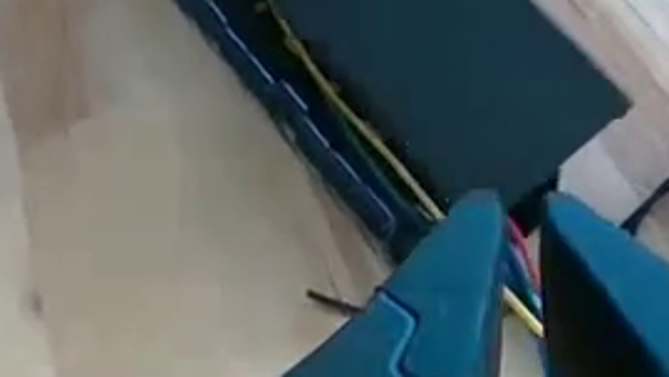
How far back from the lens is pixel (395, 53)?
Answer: 191 mm
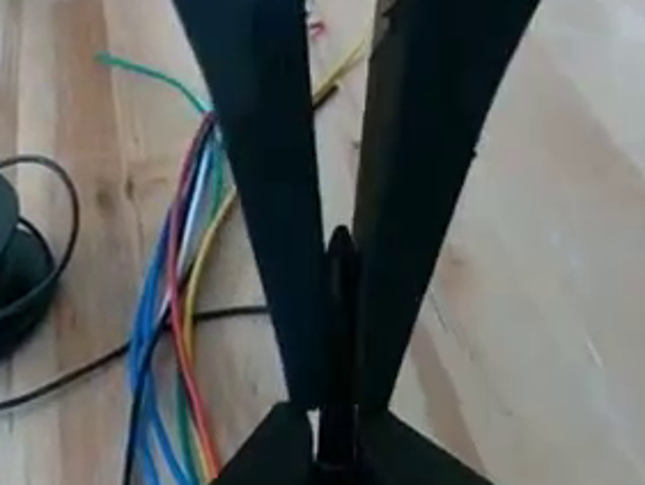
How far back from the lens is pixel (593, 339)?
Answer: 225 mm
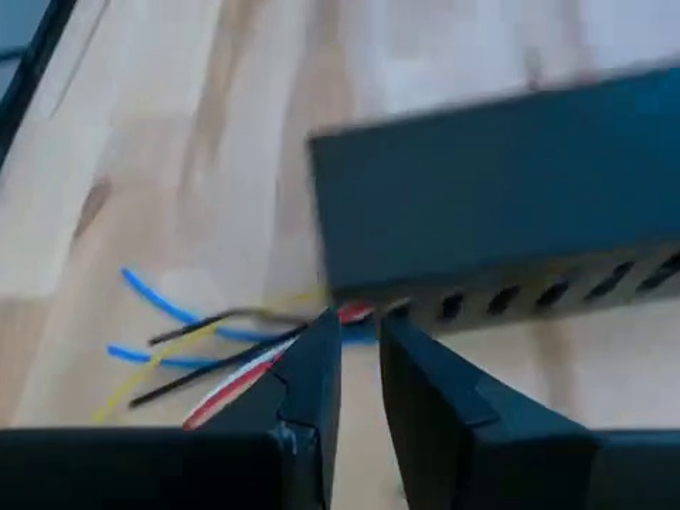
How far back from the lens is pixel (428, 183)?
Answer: 130 mm
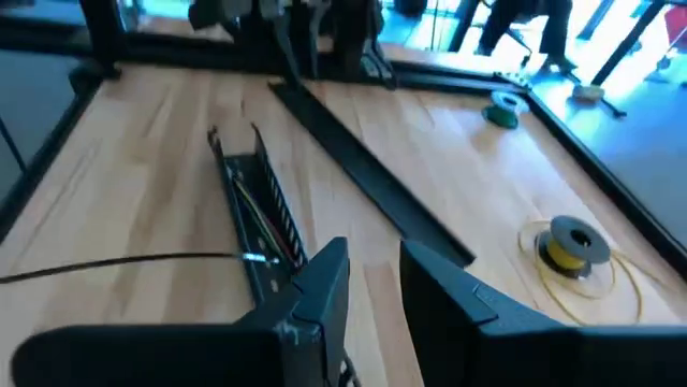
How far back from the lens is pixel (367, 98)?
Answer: 590 mm
